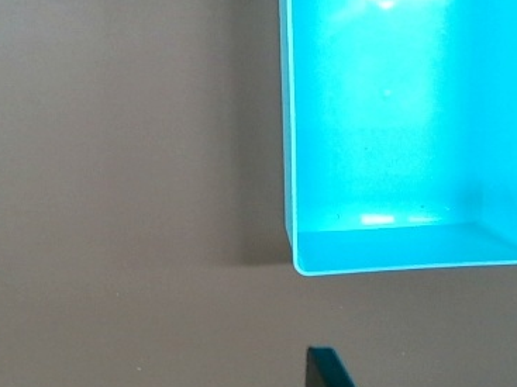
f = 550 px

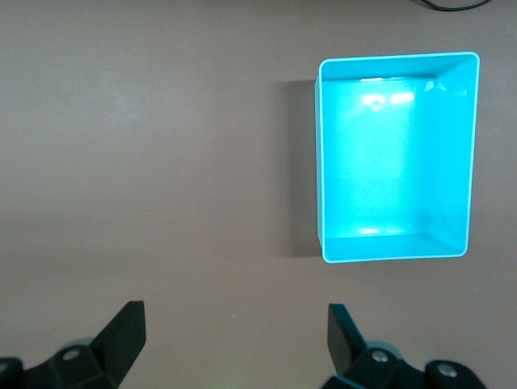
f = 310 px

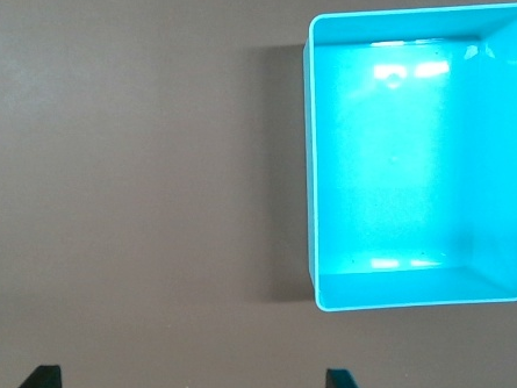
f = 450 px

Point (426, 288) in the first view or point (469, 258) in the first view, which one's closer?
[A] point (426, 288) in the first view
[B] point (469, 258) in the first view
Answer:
B
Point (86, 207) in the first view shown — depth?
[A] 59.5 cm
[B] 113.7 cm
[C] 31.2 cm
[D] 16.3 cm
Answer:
A
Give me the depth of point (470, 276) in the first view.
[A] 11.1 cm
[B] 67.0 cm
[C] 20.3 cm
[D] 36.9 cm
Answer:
B
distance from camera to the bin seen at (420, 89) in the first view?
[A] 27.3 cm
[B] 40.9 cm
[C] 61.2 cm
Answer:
C
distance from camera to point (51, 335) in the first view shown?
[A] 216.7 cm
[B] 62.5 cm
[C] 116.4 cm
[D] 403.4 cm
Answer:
B
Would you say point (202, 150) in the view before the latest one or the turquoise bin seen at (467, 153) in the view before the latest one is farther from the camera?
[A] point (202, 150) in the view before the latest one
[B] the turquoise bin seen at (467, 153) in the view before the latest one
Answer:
A
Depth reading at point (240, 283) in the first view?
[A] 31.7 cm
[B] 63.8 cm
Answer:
B
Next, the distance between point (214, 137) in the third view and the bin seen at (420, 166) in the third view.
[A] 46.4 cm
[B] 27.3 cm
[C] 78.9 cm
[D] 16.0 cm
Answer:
B
